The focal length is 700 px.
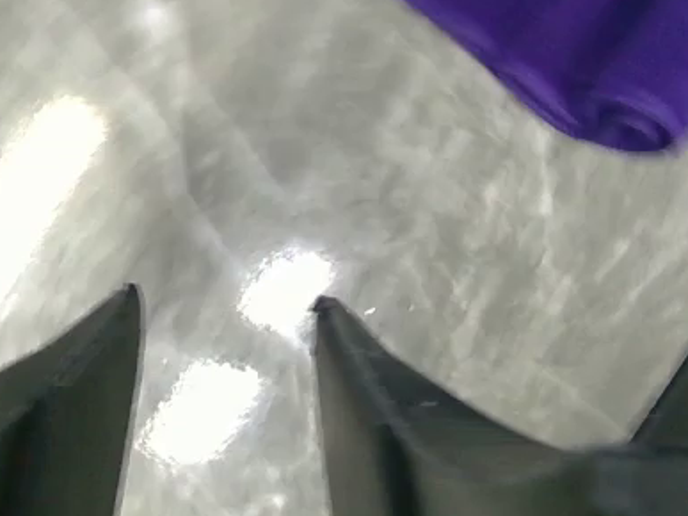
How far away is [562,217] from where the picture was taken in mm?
296

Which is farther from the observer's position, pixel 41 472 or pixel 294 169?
pixel 294 169

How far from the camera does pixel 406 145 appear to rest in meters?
0.28

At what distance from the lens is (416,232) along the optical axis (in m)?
0.28

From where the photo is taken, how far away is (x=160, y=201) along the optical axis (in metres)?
0.26

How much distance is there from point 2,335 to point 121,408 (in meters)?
0.15

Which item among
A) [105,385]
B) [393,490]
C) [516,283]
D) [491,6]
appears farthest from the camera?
[516,283]

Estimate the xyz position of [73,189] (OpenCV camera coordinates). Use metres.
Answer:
(-0.100, -0.025, 0.246)

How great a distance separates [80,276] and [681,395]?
0.845 ft

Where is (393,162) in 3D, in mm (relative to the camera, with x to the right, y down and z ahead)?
(19, -37, 275)

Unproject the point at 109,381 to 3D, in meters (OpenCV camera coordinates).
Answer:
(-0.041, 0.021, 0.117)

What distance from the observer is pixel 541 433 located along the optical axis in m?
0.31

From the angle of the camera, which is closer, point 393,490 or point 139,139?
point 393,490

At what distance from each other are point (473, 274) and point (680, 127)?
0.09 metres

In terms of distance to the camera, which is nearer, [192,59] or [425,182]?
[192,59]

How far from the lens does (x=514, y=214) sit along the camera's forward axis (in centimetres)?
29.0

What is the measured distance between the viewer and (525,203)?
291mm

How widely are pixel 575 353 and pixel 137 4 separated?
0.737 feet

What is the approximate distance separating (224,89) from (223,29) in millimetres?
22

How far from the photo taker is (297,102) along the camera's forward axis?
0.26m

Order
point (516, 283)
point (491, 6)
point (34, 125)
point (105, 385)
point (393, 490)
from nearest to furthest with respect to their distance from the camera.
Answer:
point (393, 490), point (105, 385), point (34, 125), point (491, 6), point (516, 283)

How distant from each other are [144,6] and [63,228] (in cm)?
8.7

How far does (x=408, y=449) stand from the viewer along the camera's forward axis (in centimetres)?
7.4
